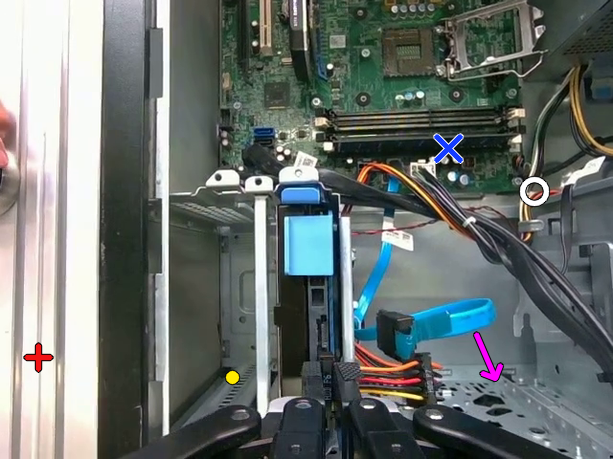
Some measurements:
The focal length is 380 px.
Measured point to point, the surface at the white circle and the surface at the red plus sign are 0.448 m apart.
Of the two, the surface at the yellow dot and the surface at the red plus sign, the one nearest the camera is the surface at the yellow dot.
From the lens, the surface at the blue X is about 0.296 m away.
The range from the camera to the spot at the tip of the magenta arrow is 0.296 m.
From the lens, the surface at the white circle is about 0.302 m away.
